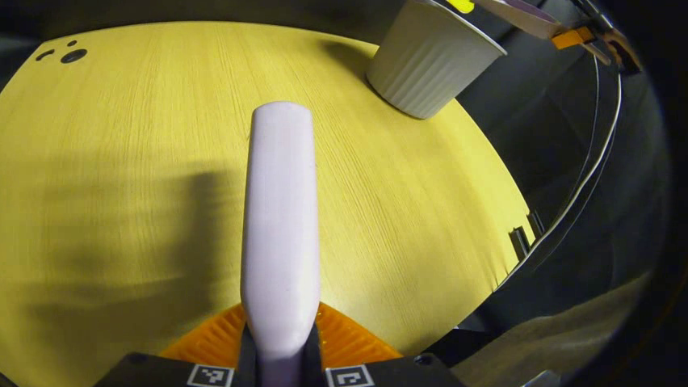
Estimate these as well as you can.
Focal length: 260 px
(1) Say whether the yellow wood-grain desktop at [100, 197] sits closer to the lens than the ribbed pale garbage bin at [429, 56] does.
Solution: yes
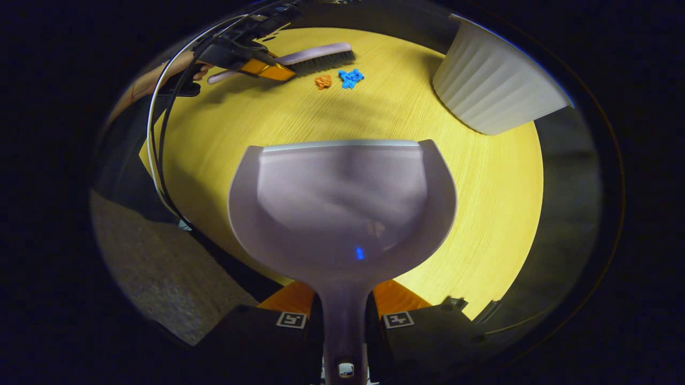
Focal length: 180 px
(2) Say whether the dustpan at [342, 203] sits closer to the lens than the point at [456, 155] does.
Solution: yes
